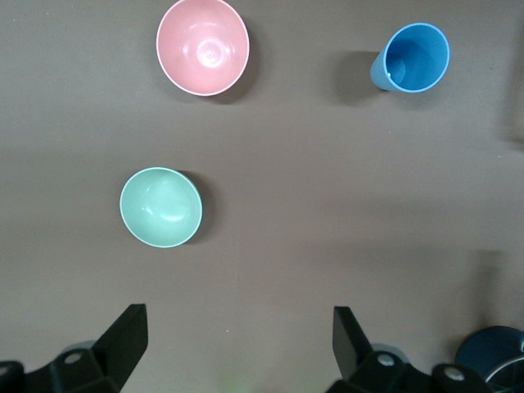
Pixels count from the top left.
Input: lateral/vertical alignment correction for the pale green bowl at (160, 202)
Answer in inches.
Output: 6.6 in to the left, 0.2 in up
